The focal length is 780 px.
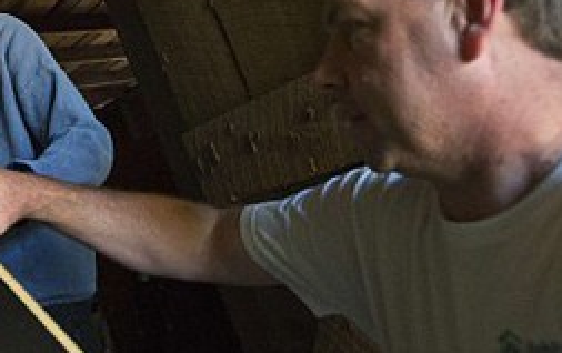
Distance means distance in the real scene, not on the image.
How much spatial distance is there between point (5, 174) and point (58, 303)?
37cm

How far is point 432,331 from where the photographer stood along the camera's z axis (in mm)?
1085

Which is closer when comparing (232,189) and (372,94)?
(372,94)

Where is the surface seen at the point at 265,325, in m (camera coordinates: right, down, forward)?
(-0.04, 0.38, 1.99)

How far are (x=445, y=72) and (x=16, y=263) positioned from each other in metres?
0.93

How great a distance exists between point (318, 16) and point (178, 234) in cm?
52

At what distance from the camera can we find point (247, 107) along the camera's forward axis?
172 centimetres

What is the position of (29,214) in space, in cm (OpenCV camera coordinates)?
(-44, 7, 132)

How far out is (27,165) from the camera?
140 centimetres

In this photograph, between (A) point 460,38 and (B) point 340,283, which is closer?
(A) point 460,38

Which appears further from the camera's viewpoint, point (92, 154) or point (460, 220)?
point (92, 154)

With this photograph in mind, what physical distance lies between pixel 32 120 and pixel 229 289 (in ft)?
2.51

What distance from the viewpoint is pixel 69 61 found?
6691mm

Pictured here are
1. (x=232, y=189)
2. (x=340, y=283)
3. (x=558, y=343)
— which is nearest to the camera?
(x=558, y=343)

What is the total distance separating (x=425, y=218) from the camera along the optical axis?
44.3 inches

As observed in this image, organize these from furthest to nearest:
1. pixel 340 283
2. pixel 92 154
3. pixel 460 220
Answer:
pixel 92 154 → pixel 340 283 → pixel 460 220

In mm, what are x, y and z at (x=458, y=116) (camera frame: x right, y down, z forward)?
(197, -68, 944)

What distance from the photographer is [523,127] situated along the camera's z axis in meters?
0.95

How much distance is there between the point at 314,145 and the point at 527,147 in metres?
0.65

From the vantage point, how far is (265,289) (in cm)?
194

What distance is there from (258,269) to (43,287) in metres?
0.48

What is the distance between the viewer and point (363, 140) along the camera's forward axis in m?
1.04

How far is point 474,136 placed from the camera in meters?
0.95
